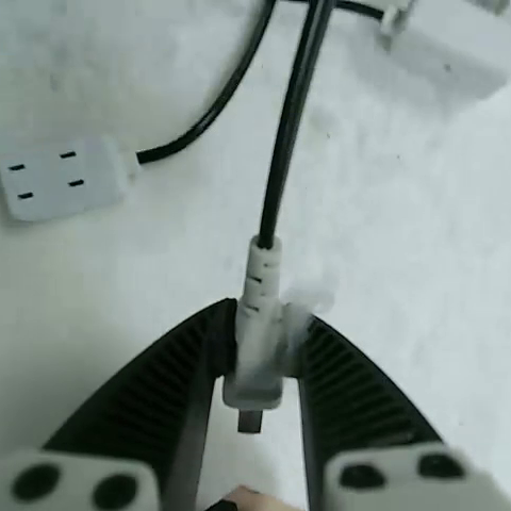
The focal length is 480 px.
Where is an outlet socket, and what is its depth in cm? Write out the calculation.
Location: (64, 177)
Edge pixels: (2, 189), (136, 164)
Size in the image = sqrt((136 - 2)**2 + (189 - 164)**2) = 136 px
True size ~ 5.9 cm
Distance from the camera = focal length * true size / size in the image = 480 * 5.9 / 136 = 20.8 cm
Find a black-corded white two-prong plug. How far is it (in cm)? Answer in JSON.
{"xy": [256, 363], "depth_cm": 12.7}
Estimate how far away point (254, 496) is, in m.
0.230
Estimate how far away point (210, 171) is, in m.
0.214
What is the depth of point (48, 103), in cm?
21.0
